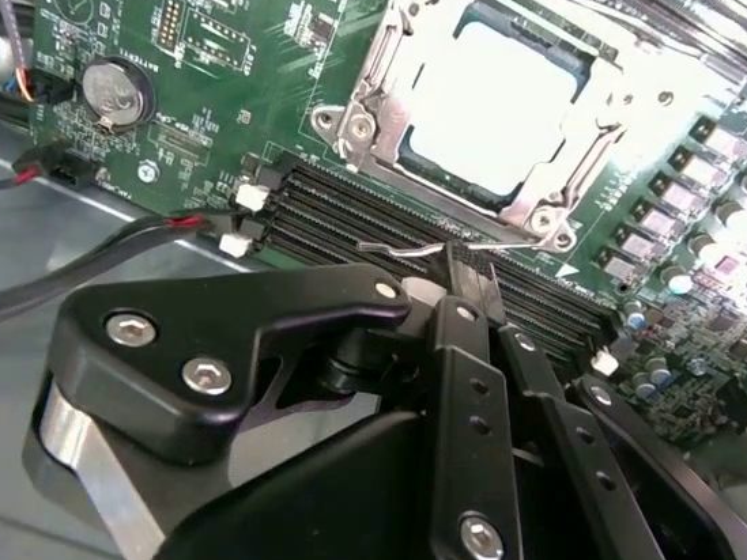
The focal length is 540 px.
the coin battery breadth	23 mm.
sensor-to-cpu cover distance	169 mm.
